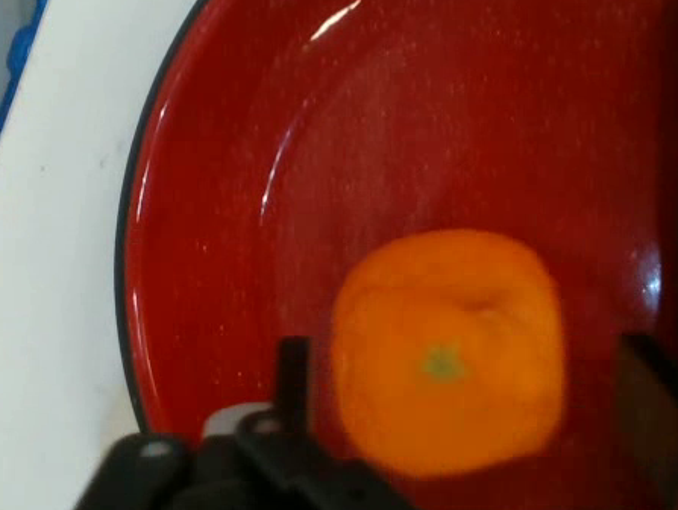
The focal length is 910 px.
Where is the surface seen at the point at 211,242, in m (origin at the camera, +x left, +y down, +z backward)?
(0.038, -0.004, -0.270)

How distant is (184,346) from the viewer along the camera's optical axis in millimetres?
266

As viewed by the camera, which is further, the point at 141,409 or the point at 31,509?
the point at 31,509

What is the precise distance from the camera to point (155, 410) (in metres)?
0.26

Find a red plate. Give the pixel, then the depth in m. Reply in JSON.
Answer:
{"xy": [417, 76], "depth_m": 0.267}

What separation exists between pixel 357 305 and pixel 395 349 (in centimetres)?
1.8

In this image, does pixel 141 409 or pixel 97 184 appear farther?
pixel 97 184

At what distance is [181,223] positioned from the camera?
0.864 feet

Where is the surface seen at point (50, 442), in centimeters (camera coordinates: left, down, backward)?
(8.9, 5.8, -28.4)

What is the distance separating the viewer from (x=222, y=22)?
24.8 cm

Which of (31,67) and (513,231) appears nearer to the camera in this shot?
(513,231)

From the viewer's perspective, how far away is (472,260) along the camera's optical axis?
0.24m

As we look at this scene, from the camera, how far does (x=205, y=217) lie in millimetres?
268

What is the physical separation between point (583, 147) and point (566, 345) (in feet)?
0.18

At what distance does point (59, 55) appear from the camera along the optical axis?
28.7 cm

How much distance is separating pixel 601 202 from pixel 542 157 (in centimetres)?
2.0

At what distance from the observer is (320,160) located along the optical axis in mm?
271

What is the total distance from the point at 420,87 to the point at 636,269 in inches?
3.09
